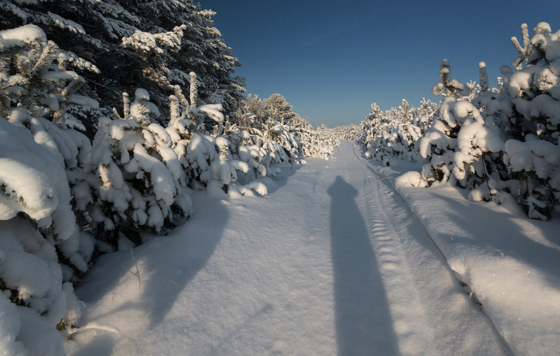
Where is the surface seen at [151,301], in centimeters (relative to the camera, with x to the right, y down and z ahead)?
(-111, 107, 185)

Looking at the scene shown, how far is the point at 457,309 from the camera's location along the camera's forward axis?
1896 mm

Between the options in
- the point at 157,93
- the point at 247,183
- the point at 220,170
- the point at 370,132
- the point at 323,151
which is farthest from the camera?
the point at 370,132

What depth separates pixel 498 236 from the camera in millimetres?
2463

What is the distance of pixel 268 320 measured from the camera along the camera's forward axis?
1885 mm

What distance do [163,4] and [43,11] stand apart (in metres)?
4.70

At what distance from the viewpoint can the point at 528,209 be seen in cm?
281

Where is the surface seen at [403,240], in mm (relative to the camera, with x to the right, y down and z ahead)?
(1817, 918, 3135)

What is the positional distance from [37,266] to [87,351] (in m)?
0.68

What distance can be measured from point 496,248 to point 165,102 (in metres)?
12.2

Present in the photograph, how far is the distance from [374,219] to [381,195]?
1.68 meters

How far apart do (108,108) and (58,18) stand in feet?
9.56

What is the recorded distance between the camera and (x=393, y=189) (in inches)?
220

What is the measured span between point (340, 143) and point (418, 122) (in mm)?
28187

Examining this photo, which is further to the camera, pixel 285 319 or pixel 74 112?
pixel 74 112

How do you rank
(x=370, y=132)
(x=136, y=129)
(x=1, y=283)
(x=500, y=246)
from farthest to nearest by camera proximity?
1. (x=370, y=132)
2. (x=136, y=129)
3. (x=500, y=246)
4. (x=1, y=283)

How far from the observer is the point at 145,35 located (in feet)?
22.0

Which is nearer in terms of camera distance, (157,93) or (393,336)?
(393,336)

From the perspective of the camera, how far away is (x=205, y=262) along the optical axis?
2441mm

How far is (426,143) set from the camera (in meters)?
4.58

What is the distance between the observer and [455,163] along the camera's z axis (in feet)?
12.2

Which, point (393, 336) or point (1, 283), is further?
point (393, 336)

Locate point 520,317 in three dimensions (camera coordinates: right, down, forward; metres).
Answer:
(1.73, 1.00, 1.54)
